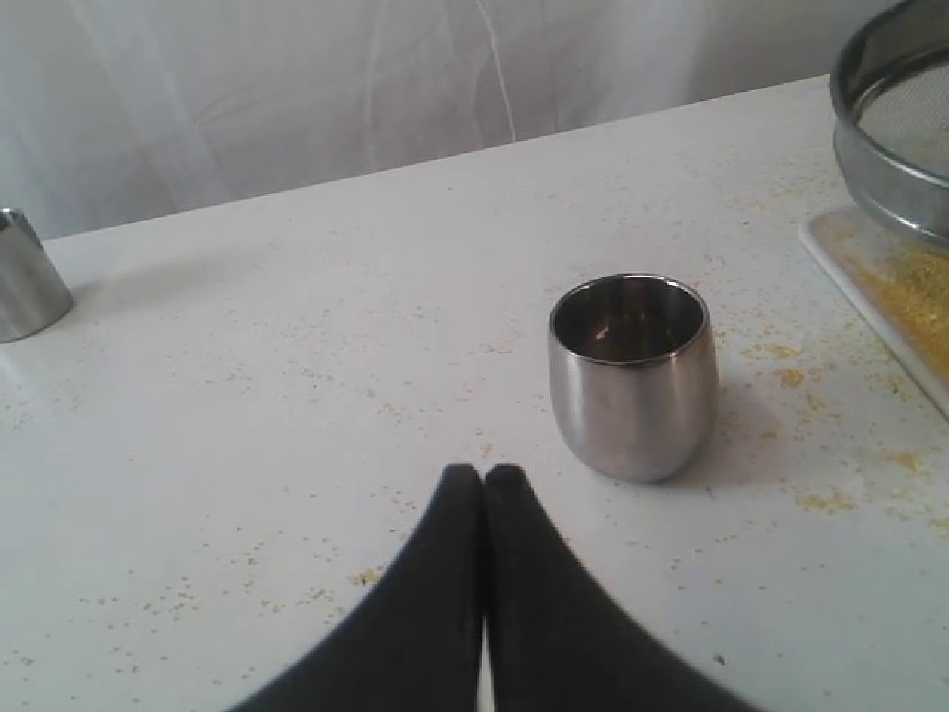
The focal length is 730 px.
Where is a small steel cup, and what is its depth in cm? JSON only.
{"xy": [635, 378], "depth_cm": 28.2}
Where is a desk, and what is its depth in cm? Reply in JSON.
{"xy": [221, 445], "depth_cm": 39.7}
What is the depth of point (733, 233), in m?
0.493
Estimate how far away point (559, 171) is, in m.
0.633
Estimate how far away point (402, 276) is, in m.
0.523
